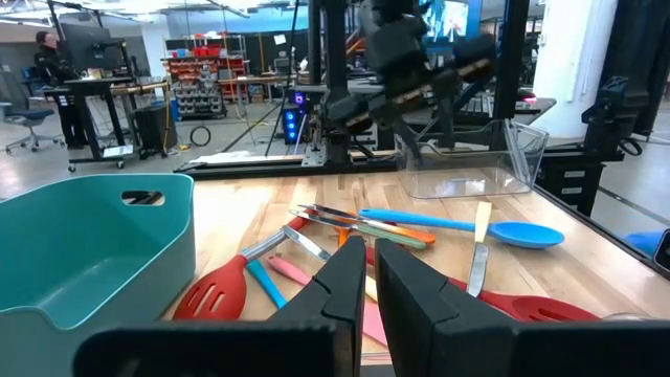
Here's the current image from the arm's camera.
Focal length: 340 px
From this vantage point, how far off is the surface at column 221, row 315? 33 cm
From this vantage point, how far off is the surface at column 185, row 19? 464 cm
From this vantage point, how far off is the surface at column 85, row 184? 44 cm
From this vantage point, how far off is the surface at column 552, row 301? 34 cm
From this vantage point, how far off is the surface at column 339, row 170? 77 cm
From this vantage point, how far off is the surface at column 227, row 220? 59 cm
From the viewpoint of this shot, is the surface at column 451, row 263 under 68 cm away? Yes
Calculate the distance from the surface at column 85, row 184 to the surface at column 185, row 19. 513 cm
